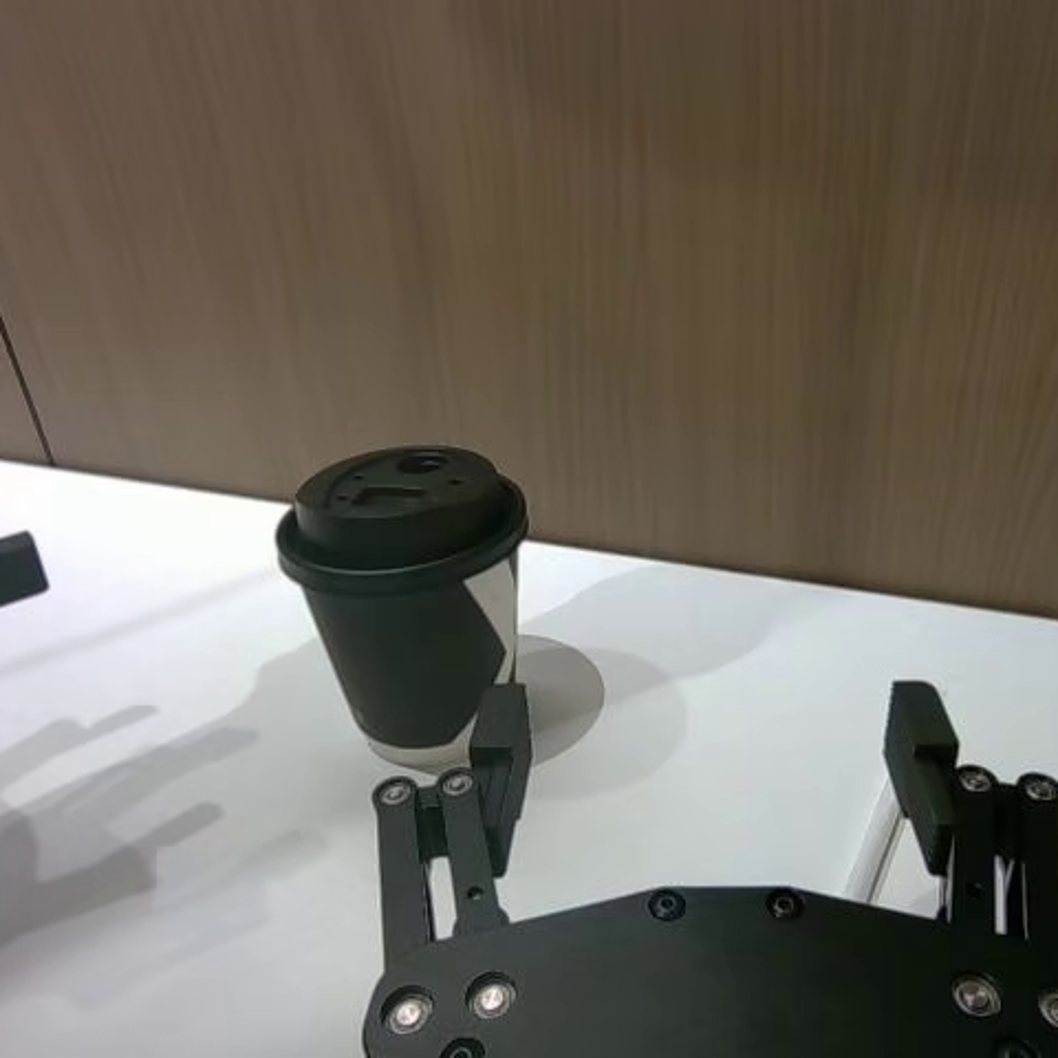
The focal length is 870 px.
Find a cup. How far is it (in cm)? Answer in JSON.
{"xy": [411, 598], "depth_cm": 28.6}
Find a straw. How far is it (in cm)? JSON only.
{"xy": [876, 843], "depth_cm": 29.8}
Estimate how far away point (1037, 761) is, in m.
0.33
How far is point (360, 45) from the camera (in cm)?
39.5
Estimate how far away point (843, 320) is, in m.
0.38
